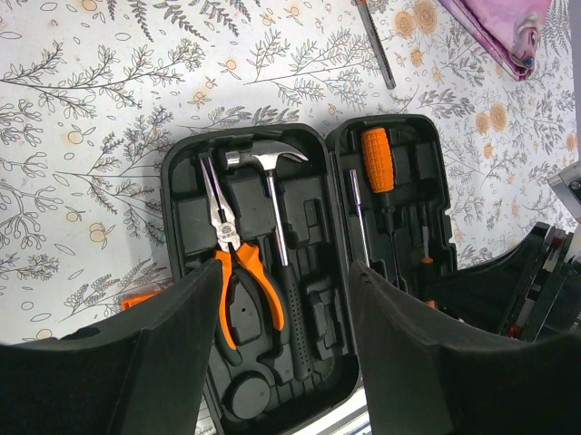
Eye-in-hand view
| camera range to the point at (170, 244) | 243 mm |
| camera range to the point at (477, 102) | 469 mm |
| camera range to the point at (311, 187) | 304 mm |
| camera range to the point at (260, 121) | 310 mm |
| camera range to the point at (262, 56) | 310 mm |
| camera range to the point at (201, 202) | 261 mm |
